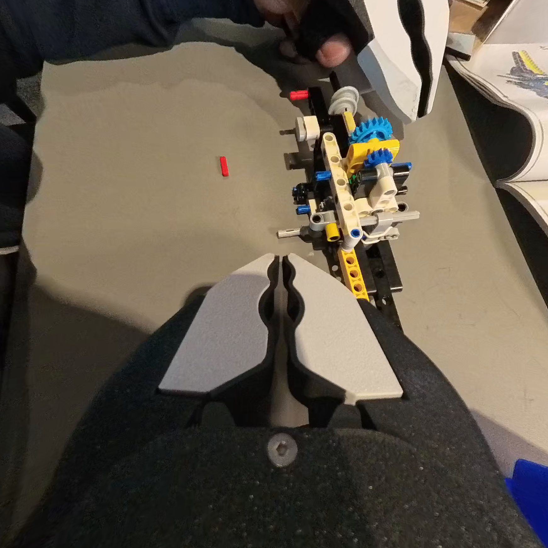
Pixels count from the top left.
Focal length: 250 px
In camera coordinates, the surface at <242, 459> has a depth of 4.9 centimeters.
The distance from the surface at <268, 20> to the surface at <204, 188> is 15.5 centimeters.
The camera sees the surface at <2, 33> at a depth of 19.8 centimeters.
